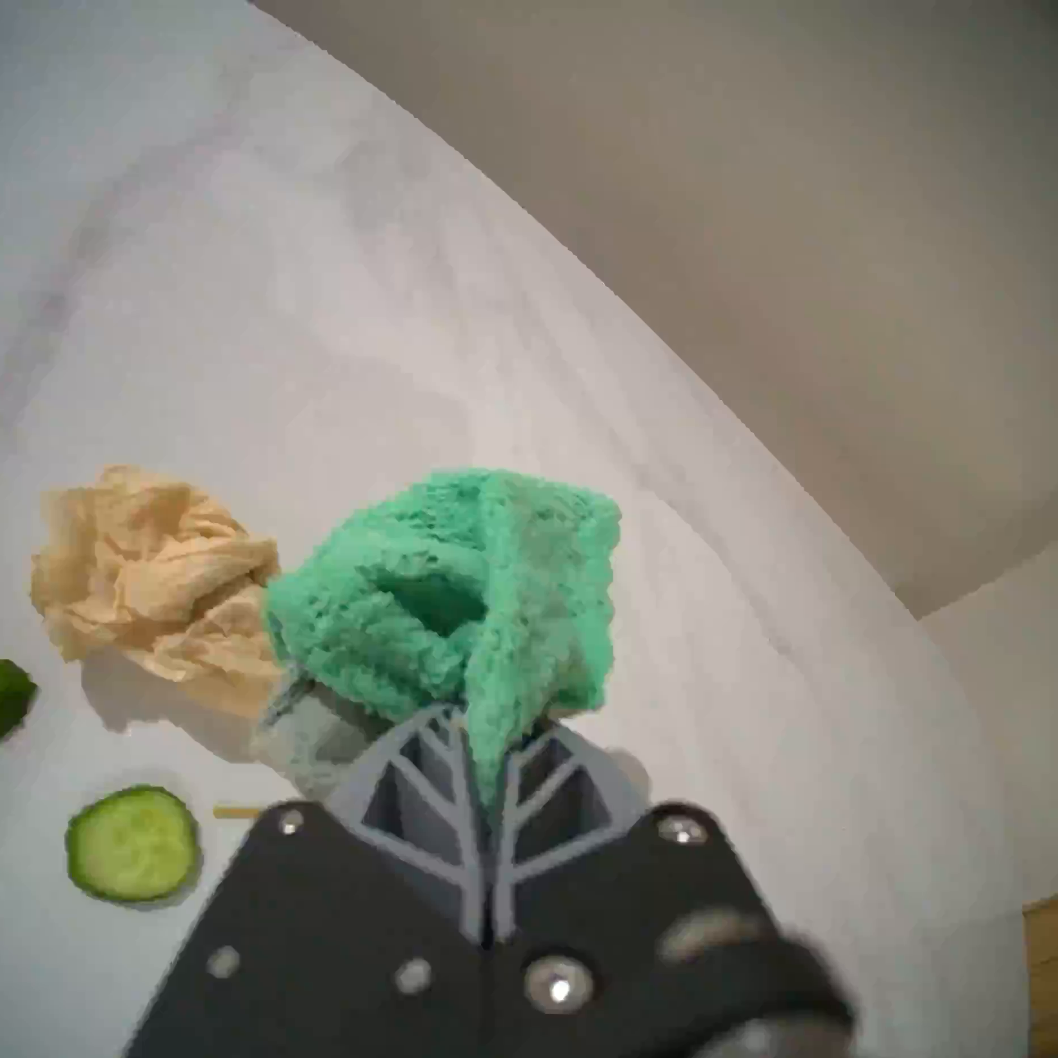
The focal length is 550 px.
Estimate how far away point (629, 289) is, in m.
0.77
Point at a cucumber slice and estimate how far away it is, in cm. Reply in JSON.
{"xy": [132, 847], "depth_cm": 12.0}
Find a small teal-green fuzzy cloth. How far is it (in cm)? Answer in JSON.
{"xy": [466, 588], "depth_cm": 10.5}
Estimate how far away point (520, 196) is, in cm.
73.2
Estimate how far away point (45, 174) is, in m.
0.21
